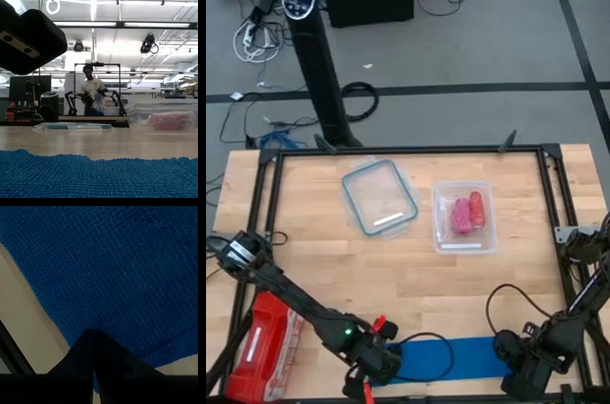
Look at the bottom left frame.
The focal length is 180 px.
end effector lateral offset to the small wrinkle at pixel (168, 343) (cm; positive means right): +4.2
